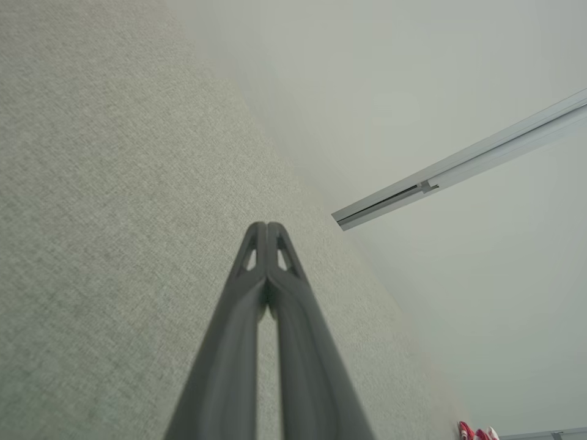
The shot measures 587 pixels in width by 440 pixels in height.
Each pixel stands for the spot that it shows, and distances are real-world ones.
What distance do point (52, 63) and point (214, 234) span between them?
5.99 inches

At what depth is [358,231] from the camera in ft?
2.791

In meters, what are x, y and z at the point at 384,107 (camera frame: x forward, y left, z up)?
(0.663, -0.200, 0.250)

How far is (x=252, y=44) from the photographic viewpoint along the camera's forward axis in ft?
2.119

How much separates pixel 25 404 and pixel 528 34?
0.804 metres

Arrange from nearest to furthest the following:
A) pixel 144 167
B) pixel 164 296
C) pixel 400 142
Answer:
pixel 164 296
pixel 144 167
pixel 400 142

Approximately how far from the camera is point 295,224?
33.6 cm

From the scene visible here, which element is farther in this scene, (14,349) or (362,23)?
(362,23)

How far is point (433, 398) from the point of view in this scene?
0.453 m

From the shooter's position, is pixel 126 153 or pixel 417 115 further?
pixel 417 115

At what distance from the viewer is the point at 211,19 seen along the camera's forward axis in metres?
0.634

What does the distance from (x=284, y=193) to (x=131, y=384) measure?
0.823 ft

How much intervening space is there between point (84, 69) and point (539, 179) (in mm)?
848

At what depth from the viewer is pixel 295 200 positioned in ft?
1.222

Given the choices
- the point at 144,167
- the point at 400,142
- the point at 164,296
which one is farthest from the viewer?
the point at 400,142

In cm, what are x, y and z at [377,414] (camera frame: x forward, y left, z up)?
(29.7, -8.1, -18.7)

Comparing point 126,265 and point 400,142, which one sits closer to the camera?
point 126,265

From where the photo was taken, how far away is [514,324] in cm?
89.5

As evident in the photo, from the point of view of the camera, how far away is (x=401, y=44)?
23.36 inches

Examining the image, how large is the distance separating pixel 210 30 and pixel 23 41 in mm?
579

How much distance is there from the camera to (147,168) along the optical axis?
0.649ft

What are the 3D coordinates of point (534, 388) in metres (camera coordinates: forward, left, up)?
(0.991, -0.774, -0.542)

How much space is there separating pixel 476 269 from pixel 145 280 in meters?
0.890
